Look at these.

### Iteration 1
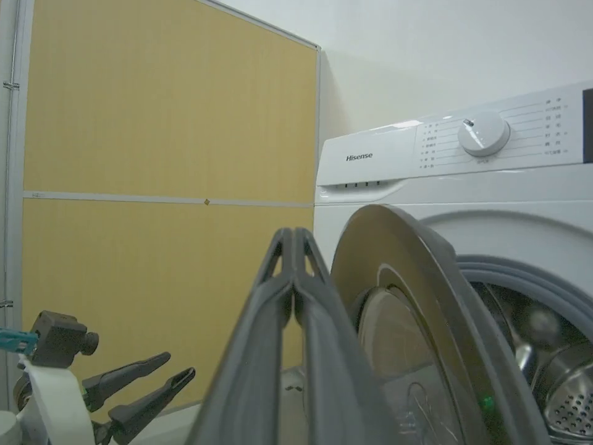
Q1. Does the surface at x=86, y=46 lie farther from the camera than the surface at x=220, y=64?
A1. No.


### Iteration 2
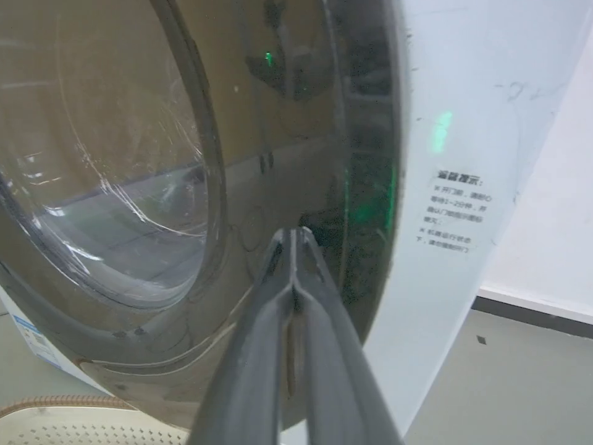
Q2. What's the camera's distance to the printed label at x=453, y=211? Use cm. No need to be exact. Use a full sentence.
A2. From the lens, the printed label at x=453, y=211 is about 17 cm away.

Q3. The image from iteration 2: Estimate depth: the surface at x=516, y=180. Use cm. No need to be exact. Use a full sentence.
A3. The surface at x=516, y=180 lies at roughly 15 cm from the camera.

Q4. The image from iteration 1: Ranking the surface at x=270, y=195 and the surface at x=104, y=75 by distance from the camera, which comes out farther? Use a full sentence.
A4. When the surface at x=270, y=195 and the surface at x=104, y=75 are compared by camera distance, the farther is the surface at x=270, y=195.

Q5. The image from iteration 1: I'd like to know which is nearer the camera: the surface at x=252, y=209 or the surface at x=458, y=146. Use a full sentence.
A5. Checking the surface at x=252, y=209 against the surface at x=458, y=146, the one with less depth is the surface at x=458, y=146.

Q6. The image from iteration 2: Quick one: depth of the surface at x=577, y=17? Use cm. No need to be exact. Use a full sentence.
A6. The depth at the surface at x=577, y=17 is 12 cm.

